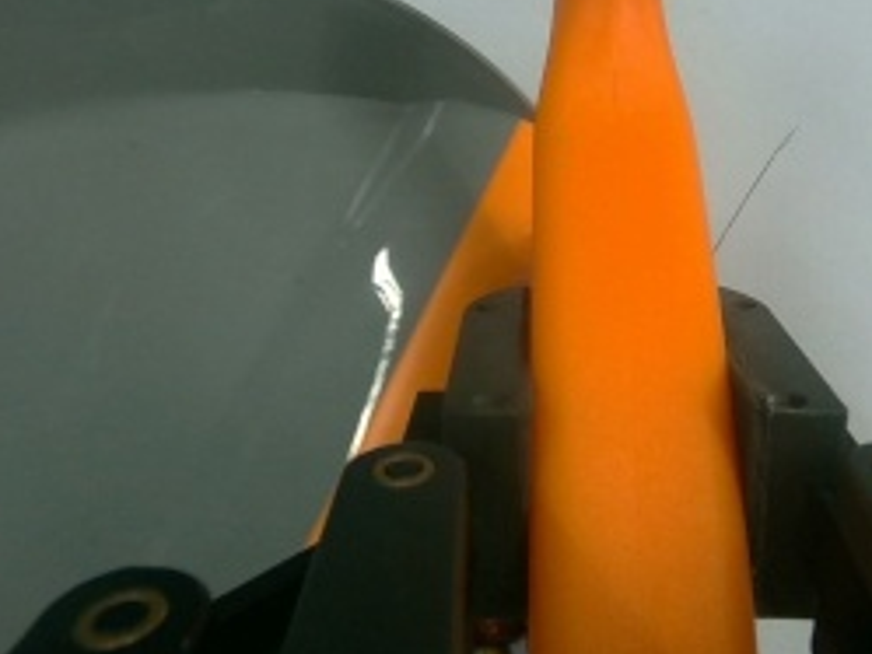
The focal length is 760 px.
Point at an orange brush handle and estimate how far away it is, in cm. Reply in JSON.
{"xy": [642, 606], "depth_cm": 7.2}
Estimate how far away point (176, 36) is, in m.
0.18
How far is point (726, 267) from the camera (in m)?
0.17
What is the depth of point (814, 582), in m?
0.08
